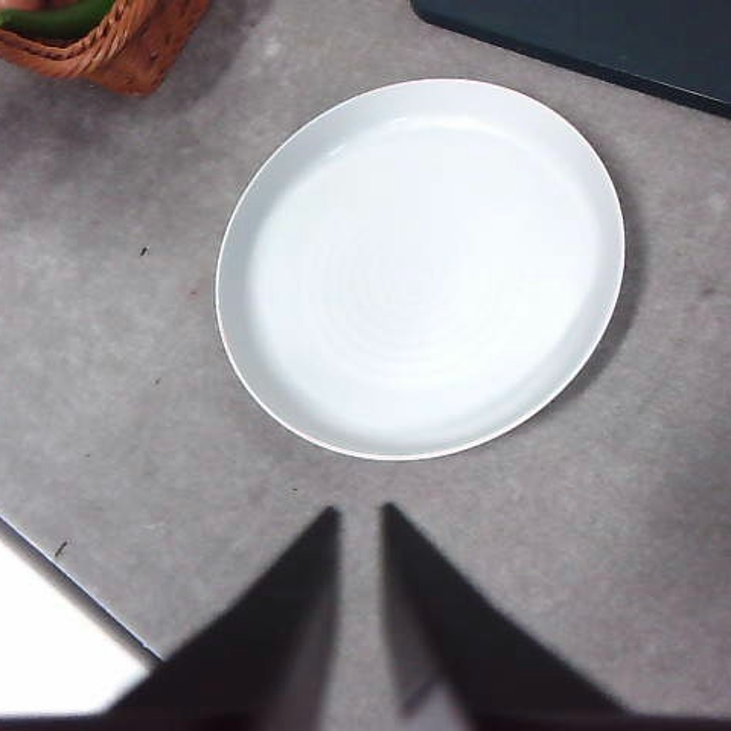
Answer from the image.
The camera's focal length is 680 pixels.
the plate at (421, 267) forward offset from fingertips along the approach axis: 21.3 cm
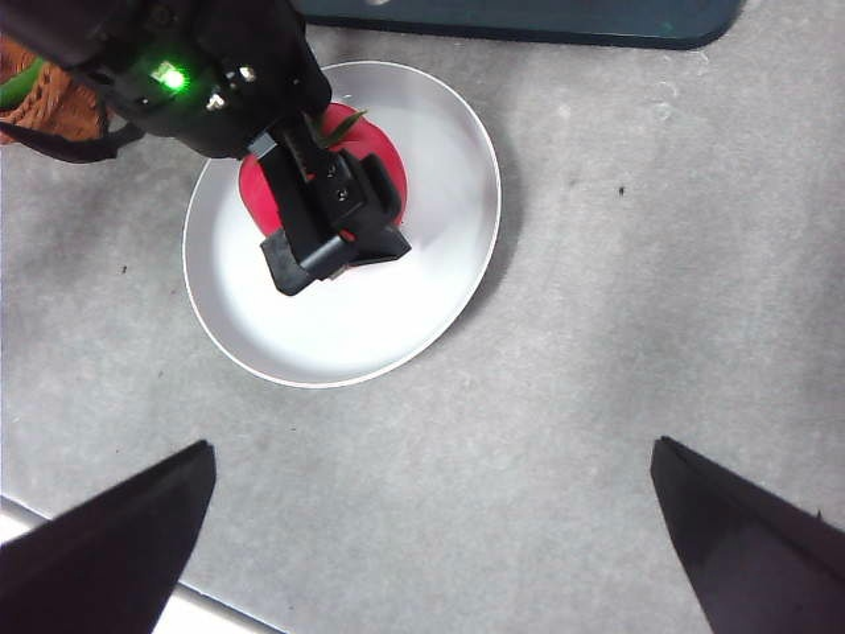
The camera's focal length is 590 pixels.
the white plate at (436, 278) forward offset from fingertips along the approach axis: 19.3 cm
